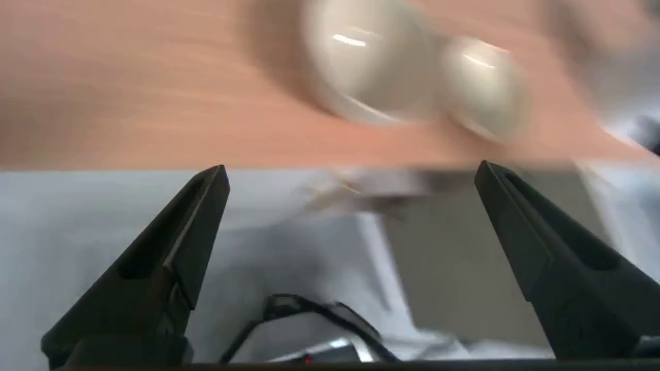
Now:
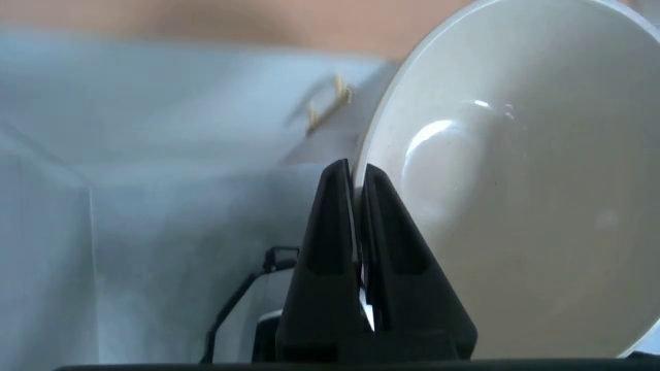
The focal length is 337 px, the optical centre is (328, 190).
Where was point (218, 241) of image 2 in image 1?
[219, 288]
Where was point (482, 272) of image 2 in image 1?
out of view
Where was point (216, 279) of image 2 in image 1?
[216, 327]
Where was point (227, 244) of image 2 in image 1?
[228, 291]
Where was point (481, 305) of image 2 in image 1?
out of view
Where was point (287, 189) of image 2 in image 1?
[285, 235]
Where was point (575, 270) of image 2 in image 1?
out of view
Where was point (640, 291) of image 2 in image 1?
out of view
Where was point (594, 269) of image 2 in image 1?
out of view
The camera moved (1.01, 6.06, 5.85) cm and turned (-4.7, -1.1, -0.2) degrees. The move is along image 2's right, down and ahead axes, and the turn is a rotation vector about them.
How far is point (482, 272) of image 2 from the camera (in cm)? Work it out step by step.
Same point in image 1: out of view, so can't triangulate
Depth by eye ≈ 16.6 cm
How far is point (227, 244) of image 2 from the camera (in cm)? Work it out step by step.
Same point in image 1: (228, 291)
Lens distortion: small
With the camera's turn undone = (228, 291) rotated by (4.7, 1.1, 0.2) degrees = (237, 261)
Parallax in y = 261 - 244 = 17 px
Pixels from centre = 261 - 190 = 71 px
Depth = (focal length × move down - pixels from centre × move ahead) / parallax = (337 × 6.06 - 71 × 5.85) / 17 = (2042.22 - 415.35) / 17 = 1626.87 / 17 = 95.7 cm
